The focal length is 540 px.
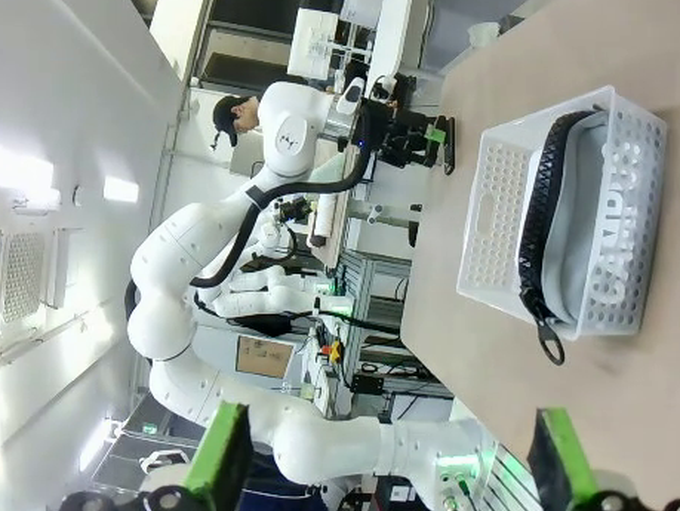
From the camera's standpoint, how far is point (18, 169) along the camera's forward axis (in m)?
2.380

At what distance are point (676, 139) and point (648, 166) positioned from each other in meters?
0.037

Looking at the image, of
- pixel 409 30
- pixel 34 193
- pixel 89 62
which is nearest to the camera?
pixel 409 30

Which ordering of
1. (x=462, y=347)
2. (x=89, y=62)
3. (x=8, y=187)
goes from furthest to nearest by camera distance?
1. (x=89, y=62)
2. (x=8, y=187)
3. (x=462, y=347)

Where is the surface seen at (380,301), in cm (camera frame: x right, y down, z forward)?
(21.1, 24.3, 282.0)

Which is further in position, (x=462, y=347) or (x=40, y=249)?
(x=40, y=249)

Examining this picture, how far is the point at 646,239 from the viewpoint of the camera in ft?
1.337

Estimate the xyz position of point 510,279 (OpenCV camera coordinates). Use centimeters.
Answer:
(22.1, 3.1, 67.1)

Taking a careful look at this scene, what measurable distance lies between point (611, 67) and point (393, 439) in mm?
719

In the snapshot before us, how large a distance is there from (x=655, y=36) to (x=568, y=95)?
0.560 ft

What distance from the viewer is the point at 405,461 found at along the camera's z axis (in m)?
0.928

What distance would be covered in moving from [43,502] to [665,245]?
4064 mm

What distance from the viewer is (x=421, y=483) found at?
3.091ft

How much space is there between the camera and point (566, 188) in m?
0.431

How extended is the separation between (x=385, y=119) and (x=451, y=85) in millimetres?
208

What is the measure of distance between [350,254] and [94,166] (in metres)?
2.017

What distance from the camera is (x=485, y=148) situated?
2.171ft

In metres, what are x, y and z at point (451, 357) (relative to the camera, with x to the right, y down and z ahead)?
(0.180, 0.167, 0.848)

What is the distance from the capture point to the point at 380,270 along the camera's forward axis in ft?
8.360

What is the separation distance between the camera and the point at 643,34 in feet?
1.461

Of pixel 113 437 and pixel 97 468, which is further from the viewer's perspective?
pixel 113 437

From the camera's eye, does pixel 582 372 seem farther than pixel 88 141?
No

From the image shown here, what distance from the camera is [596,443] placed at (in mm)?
444
